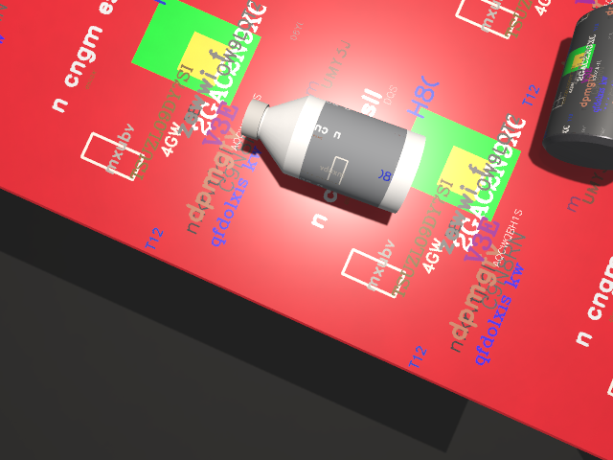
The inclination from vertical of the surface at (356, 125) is 59 deg.
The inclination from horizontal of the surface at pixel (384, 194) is 49 deg.
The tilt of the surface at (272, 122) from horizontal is 36 deg.
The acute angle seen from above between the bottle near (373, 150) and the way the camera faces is 70 deg.
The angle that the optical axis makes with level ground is 87 deg.
